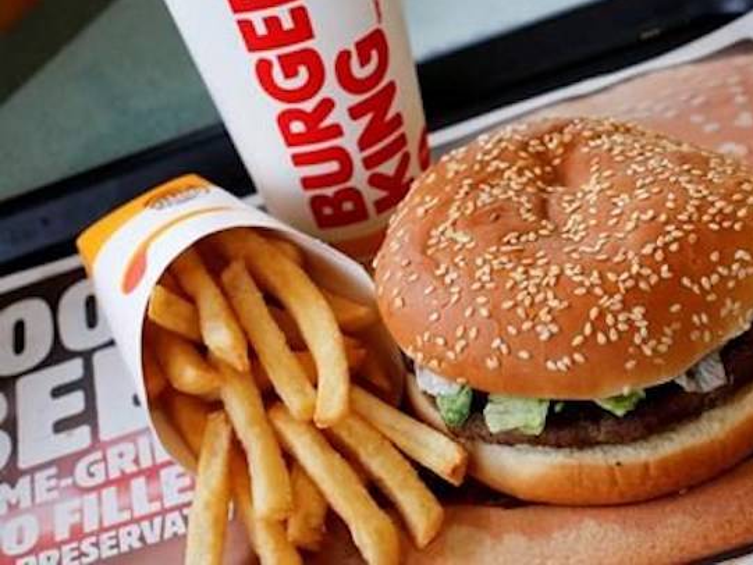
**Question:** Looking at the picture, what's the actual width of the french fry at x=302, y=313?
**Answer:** around 0.010 metres

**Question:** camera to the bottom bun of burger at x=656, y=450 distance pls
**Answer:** around 0.587 metres

